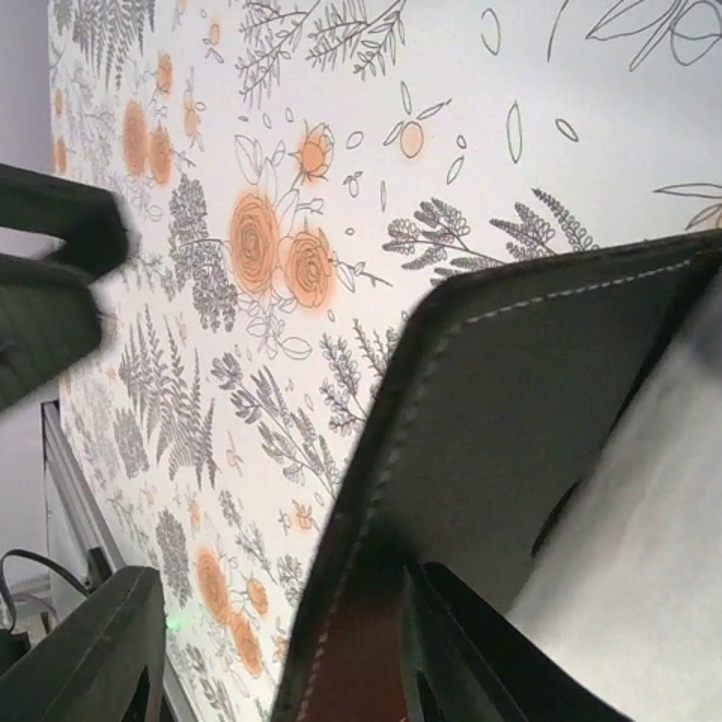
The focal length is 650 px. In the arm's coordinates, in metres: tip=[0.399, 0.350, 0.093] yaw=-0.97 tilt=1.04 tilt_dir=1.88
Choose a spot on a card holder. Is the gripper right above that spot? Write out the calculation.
Card holder: at (534, 339)
Spot straight below the gripper: (531, 516)
Offset right in the picture ~ 0.021 m
Offset up in the picture ~ 0.039 m
Picture right, in the arm's axes = (cos(yaw), sin(yaw)) = (cos(-0.97), sin(-0.97)) = (0.565, -0.825)
Picture up, in the arm's axes = (-sin(yaw), cos(yaw)) = (0.825, 0.565)
Move = offset right * picture right + offset up * picture up = 0.021 * (0.565, -0.825) + 0.039 * (0.825, 0.565) = (0.044, 0.005) m
Goal = tip + move = (0.399, 0.350) + (0.044, 0.005) = (0.443, 0.355) m
Distance to move = sqrt(0.044**2 + 0.005**2) = 0.044 m
Lined up (within 0.02 m)? 0.044 >= 0.02, so no
